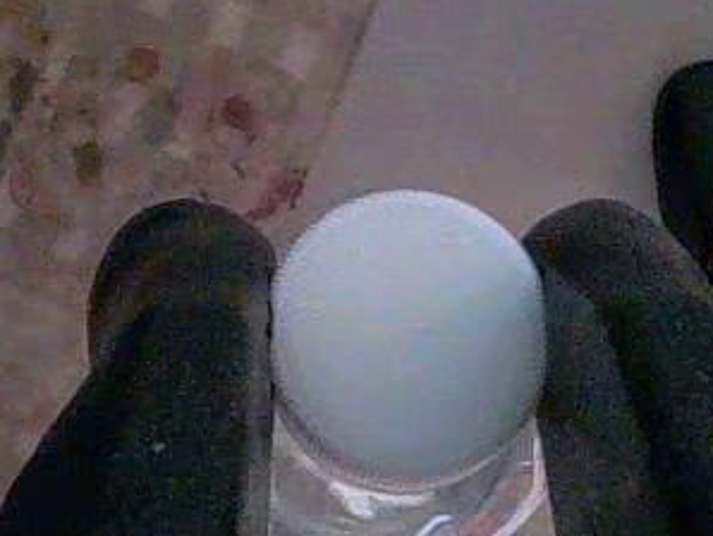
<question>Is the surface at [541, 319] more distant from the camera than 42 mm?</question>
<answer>Yes</answer>
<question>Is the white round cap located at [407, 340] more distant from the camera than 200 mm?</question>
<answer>No</answer>
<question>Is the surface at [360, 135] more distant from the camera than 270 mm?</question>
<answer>Yes</answer>
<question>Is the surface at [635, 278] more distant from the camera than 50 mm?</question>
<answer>Yes</answer>
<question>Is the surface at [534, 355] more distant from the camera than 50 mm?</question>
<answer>Yes</answer>
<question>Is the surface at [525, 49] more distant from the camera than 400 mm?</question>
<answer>Yes</answer>
